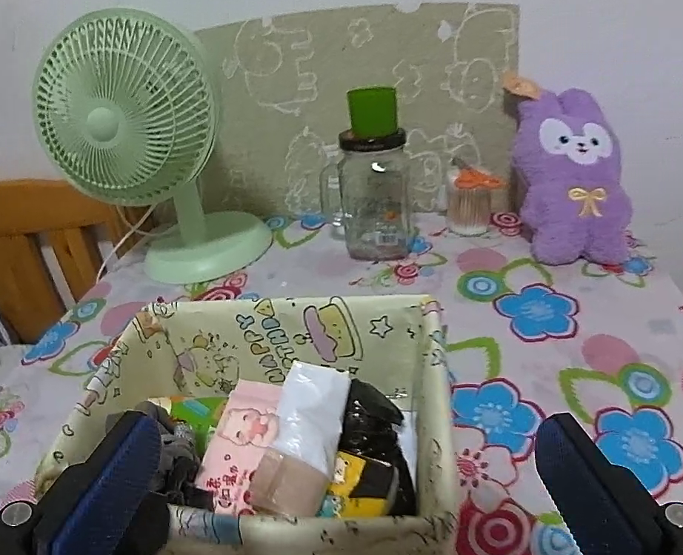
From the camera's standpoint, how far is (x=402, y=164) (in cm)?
46.3

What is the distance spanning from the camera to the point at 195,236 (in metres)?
0.55

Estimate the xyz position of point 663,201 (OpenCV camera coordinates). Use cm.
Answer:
(46.8, -11.4, 53.9)

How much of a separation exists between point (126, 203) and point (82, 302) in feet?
0.48

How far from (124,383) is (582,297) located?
1.322 feet

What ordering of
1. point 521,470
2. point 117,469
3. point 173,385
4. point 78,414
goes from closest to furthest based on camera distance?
point 117,469 < point 78,414 < point 521,470 < point 173,385

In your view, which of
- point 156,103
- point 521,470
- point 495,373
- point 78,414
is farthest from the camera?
point 156,103

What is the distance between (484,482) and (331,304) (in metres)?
0.15

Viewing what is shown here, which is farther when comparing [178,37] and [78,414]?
[178,37]

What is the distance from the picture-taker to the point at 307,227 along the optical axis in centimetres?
60.3

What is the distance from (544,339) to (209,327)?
271 mm

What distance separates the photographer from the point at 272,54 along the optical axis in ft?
1.77

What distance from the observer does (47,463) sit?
0.577 ft

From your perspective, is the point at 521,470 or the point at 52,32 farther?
the point at 52,32

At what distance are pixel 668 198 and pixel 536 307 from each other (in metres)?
0.35

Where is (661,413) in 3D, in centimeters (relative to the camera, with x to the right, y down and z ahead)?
(23.9, 10.0, 26.8)

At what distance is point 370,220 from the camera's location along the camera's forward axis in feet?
1.57

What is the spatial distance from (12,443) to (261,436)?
0.27 m

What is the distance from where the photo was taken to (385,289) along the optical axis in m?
0.46

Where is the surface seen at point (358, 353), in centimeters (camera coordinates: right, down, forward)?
(1.0, 4.8, 28.3)

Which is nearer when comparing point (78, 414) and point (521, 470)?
point (78, 414)

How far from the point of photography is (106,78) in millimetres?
355

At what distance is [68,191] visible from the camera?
2.116 feet
